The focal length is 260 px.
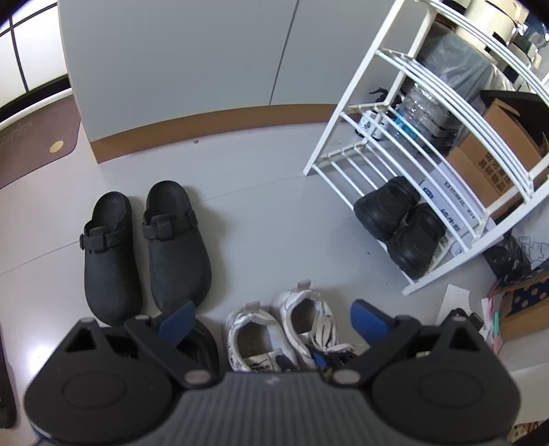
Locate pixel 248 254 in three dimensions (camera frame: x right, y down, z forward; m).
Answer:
(-0.050, 0.025, 0.527)

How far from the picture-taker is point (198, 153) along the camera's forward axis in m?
0.629

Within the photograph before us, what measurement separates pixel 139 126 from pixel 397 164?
0.594 meters

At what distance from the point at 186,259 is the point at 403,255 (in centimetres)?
43.4

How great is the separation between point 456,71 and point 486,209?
545 mm

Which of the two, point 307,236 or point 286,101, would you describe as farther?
point 286,101

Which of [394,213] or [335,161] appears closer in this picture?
[394,213]

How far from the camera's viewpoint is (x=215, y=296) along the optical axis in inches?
18.58

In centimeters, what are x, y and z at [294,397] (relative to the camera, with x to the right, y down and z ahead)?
(0.5, 3.7, 5.2)

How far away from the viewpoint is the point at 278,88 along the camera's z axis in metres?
0.596

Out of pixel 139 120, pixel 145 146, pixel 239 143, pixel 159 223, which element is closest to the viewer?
pixel 159 223

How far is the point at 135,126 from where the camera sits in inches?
19.88

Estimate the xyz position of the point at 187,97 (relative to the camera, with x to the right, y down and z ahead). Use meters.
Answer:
(-0.202, -0.345, 0.508)

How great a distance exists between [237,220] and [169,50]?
1.347ft

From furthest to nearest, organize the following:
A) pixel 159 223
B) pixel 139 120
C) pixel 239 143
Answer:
1. pixel 239 143
2. pixel 139 120
3. pixel 159 223

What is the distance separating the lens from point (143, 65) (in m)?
0.376

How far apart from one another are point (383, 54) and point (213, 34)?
0.344 m

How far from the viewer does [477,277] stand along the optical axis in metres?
0.655

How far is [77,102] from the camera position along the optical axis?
14.08 inches

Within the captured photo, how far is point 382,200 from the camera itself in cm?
52.1

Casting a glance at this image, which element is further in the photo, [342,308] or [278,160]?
[278,160]

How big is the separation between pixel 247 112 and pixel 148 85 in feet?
0.966

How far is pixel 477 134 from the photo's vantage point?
29.4 cm
